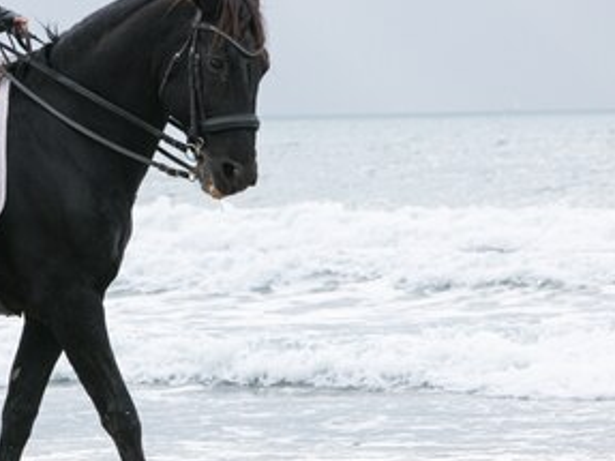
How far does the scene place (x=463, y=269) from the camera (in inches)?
1697

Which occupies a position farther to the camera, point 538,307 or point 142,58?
point 538,307

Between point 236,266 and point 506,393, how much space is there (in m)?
18.7

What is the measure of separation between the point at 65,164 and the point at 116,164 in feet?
0.61

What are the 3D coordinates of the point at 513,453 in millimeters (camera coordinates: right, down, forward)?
(1022, 1108, 20737)

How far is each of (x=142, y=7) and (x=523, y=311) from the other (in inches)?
893

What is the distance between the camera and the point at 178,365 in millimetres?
29831

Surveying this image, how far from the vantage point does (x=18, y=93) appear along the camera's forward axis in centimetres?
1473

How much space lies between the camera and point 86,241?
46.7ft

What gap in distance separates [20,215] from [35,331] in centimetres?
67

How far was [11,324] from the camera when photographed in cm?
3441

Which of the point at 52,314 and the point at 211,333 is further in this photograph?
the point at 211,333

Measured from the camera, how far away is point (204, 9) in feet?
45.4

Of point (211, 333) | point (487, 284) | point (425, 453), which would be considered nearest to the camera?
point (425, 453)

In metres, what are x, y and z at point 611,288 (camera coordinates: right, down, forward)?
(2.90, 0.55, 39.88)

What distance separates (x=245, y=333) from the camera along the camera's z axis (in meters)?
34.7

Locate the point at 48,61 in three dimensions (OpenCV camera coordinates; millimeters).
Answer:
(-926, -605, 14851)

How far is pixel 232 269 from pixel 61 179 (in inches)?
1217

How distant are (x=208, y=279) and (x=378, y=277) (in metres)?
2.11

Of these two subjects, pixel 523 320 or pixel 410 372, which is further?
pixel 523 320

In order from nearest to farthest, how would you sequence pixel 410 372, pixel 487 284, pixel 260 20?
pixel 260 20, pixel 410 372, pixel 487 284

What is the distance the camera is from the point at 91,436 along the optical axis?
22865 millimetres

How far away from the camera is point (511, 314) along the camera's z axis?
36.8m
